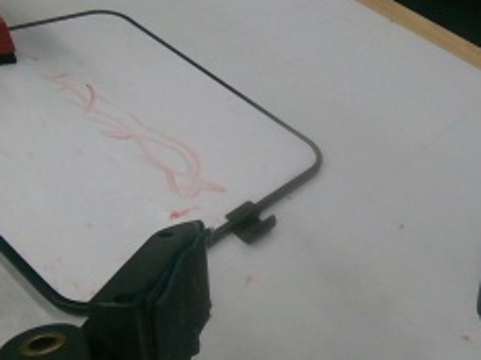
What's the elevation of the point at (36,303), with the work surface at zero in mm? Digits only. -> 0
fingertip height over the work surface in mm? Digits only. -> 78
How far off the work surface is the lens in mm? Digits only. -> 163
